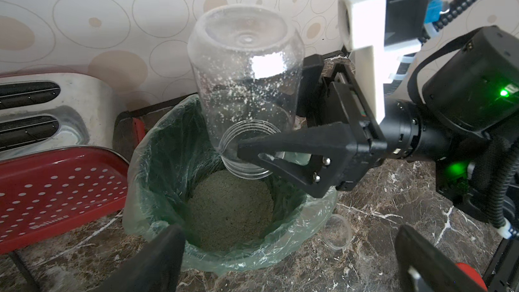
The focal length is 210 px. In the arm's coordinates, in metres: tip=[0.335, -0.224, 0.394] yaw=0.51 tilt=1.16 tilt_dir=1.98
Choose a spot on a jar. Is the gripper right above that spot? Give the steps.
Jar: pixel (248, 82)
Spot straight below the gripper: (259, 268)
Error right in the picture ≈ -0.027 m
Error up in the picture ≈ 0.067 m
Picture right, in the arm's axes = (cos(yaw), sin(yaw)) = (cos(0.51), sin(0.51)) = (0.873, 0.488)
Picture up, in the arm's axes = (-sin(yaw), cos(yaw)) = (-0.488, 0.873)
Move = error right * picture right + error up * picture up = -0.027 * (0.873, 0.488) + 0.067 * (-0.488, 0.873) = (-0.056, 0.045) m
Target = tip + move = (0.335, -0.224) + (-0.056, 0.045) = (0.279, -0.179) m
Distance to move = sqrt((-0.056)^2 + 0.045^2) = 0.072 m
Lined up (within 0.02 m)? 0.072 >= 0.02, so no
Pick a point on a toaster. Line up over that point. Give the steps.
Toaster: pixel (37, 109)
Spot straight below the gripper: (259, 268)
Error right in the picture ≈ -0.311 m
Error up in the picture ≈ 0.168 m
Picture right, in the arm's axes = (cos(yaw), sin(yaw)) = (cos(0.51), sin(0.51)) = (0.873, 0.488)
Picture up, in the arm's axes = (-sin(yaw), cos(yaw)) = (-0.488, 0.873)
Move = error right * picture right + error up * picture up = -0.311 * (0.873, 0.488) + 0.168 * (-0.488, 0.873) = (-0.353, -0.005) m
Target = tip + move = (0.335, -0.224) + (-0.353, -0.005) = (-0.018, -0.229) m
Distance to move = sqrt((-0.353)^2 + (-0.005)^2) = 0.353 m
Lined up already (within 0.02 m)? 0.353 >= 0.02, so no
